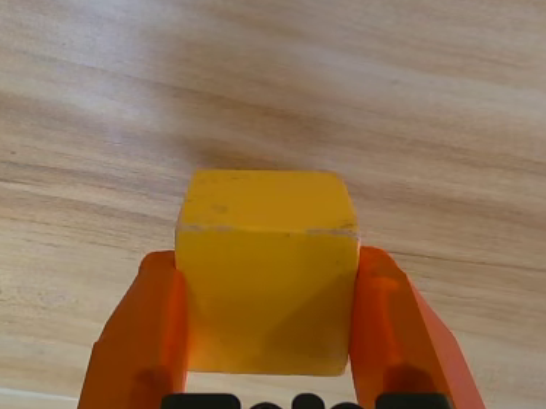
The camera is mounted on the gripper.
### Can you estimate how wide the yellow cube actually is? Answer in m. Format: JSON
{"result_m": 0.039}

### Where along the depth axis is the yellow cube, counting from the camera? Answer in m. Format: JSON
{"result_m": 0.124}

